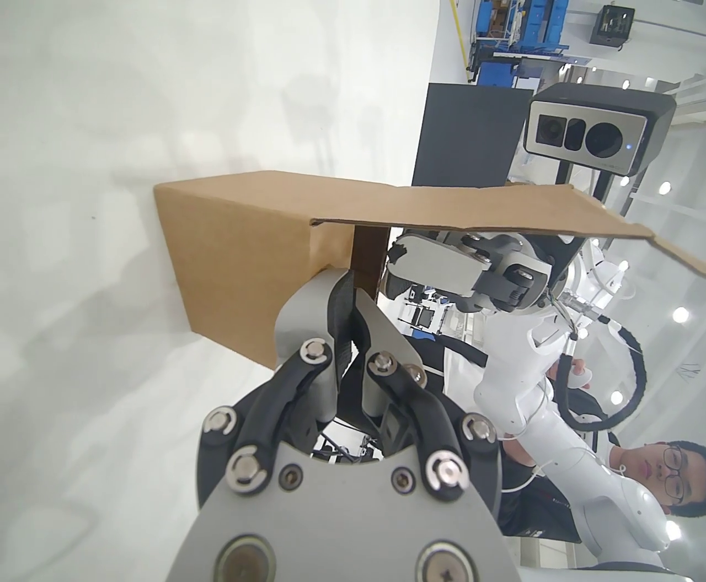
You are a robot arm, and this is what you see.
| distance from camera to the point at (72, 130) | 0.080 meters |
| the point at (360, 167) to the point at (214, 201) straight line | 0.228 meters |
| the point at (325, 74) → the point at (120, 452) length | 0.275 meters |
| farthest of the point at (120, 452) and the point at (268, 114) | The point at (268, 114) |
